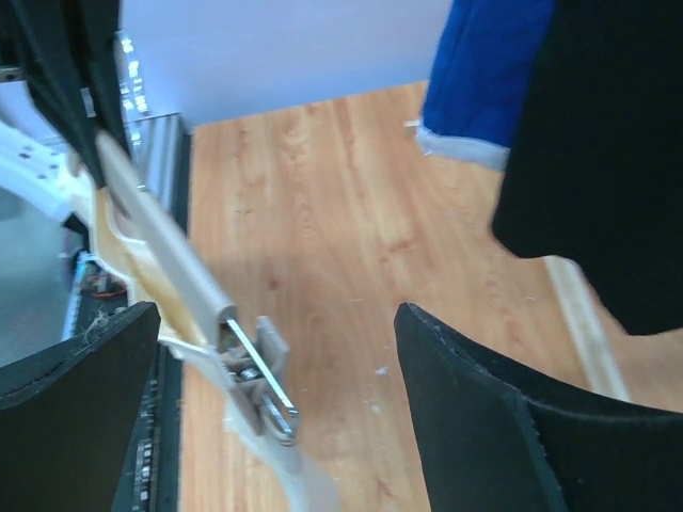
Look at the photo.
Not the pixel distance, the real one: how far is the point at [462, 390] from the point at [12, 28]?
291 mm.
Not the pixel distance, the real one: how far is the point at [15, 248] from the point at [17, 223]?
52 mm.
Not the pixel distance, the real one: how far is the point at [281, 225] from the point at [396, 124]?
253 mm.
quick q: the point at [281, 225] under 500 mm from the cam?
No.
How do the point at [17, 223] and the point at [167, 442] compare, which is closer to the camera?
The point at [167, 442].
What depth does the camera see the point at [462, 390] at?
94 mm.
Ranking the point at [396, 124] and the point at [12, 28] by distance from the camera, which comes out farther?
The point at [396, 124].
camera to the point at [15, 248] distance pls
649 mm.
